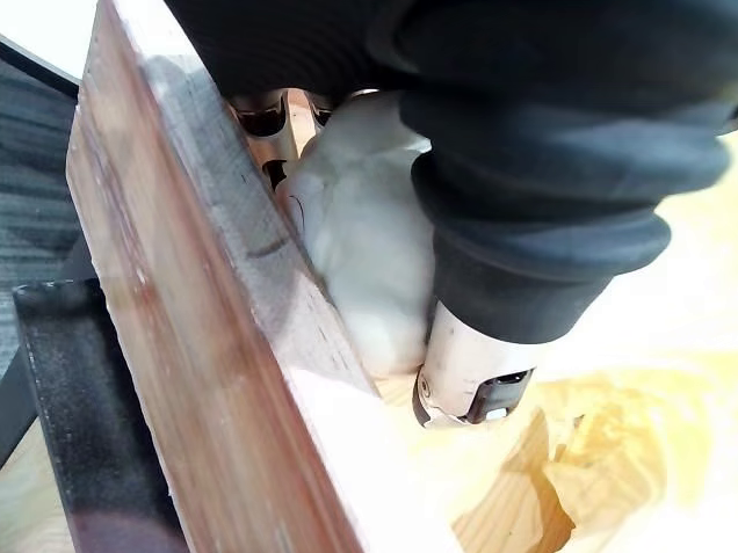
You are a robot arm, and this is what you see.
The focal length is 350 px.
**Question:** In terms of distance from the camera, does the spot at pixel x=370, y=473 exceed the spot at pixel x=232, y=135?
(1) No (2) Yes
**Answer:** (1)

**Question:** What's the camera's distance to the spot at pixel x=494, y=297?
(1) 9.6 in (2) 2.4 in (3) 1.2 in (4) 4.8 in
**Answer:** (2)

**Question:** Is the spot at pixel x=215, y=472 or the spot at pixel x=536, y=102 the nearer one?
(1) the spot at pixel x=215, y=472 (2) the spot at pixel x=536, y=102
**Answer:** (2)

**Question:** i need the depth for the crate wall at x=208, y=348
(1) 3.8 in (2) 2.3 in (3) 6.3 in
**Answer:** (1)

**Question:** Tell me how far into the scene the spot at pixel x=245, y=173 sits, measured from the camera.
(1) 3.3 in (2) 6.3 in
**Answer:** (1)

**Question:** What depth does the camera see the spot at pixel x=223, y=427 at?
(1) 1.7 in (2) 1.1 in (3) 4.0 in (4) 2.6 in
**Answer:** (3)

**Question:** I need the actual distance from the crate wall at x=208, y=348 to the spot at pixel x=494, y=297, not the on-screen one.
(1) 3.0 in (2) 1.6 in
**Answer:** (1)

